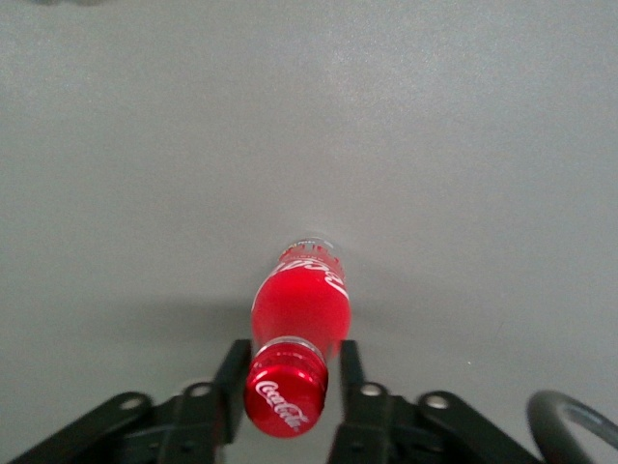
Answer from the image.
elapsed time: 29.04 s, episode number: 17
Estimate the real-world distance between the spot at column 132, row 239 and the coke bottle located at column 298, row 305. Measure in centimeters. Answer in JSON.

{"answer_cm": 19.9}

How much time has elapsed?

29.04 s

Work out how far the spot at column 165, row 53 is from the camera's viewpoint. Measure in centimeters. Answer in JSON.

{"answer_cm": 28.2}

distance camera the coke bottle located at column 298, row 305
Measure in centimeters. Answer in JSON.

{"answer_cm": 16.3}

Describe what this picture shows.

A red Coca-Cola bottle with white lettering is between the two black fingers of a gripper, in front of a plain grey surface.

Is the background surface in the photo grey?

Yes, the background surface is grey.

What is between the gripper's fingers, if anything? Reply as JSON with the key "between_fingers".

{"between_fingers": "red Coca-Cola bottle"}

